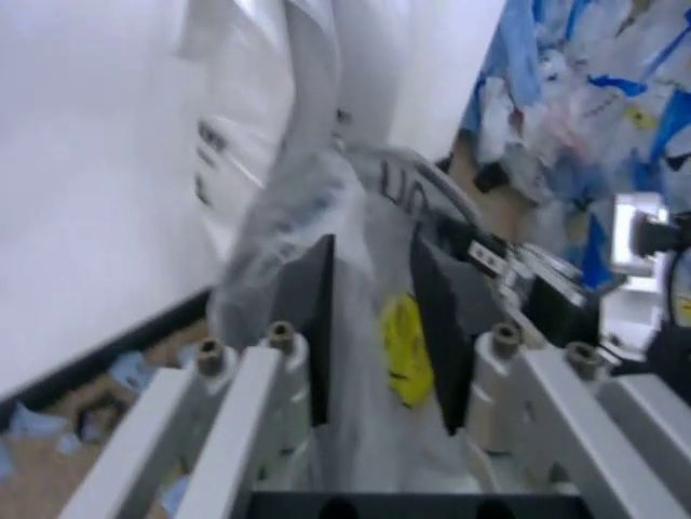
<question>Depth to the spot at (189, 174), please.</question>
<answer>roughly 18.0 in</answer>
<question>How far is the spot at (559, 97) from me, looking through this camera?</question>
<answer>roughly 33.0 in</answer>
<question>Quick one: depth of the spot at (50, 236)?</question>
<answer>roughly 15.4 in</answer>
<question>what depth is the spot at (97, 198) at</question>
<answer>roughly 15.7 in</answer>
<question>I need to know which is nearer the camera, the spot at (199, 85) or the spot at (112, 323).</question>
<answer>the spot at (199, 85)</answer>
